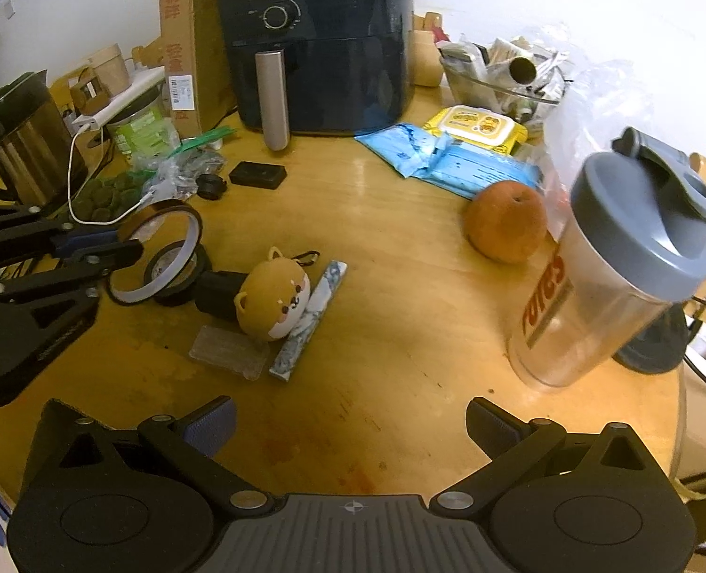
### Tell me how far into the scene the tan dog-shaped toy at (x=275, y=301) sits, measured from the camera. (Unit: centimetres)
Roughly 26 cm.

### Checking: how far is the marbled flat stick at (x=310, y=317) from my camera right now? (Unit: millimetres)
Roughly 287 mm.

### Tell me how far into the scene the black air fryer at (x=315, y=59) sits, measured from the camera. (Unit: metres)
Roughly 0.37 m.

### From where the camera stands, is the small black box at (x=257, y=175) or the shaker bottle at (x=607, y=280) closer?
The shaker bottle.

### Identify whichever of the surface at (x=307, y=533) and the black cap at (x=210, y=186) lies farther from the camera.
The black cap at (x=210, y=186).

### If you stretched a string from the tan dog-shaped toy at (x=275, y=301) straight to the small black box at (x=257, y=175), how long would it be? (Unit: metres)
Roughly 0.22 m.

